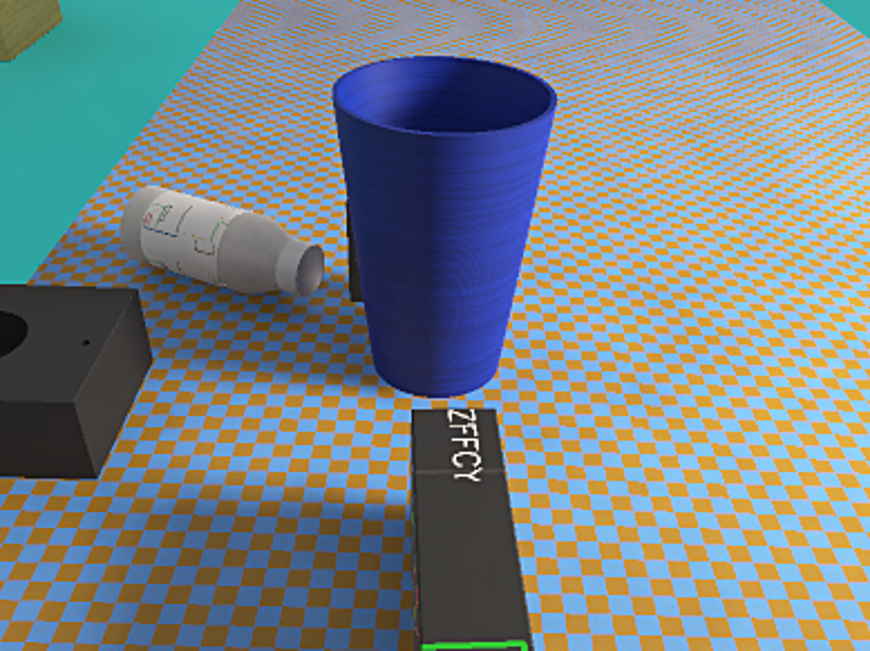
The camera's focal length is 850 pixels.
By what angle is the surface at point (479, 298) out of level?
around 84 deg
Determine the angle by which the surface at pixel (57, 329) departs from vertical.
around 90 deg
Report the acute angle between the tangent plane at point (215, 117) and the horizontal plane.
around 0 deg
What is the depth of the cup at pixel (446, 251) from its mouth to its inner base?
around 0.135 m
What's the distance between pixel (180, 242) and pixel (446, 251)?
around 0.188 m
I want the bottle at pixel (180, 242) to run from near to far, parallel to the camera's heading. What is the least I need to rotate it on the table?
around 65 deg
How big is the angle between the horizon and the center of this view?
around 35 deg
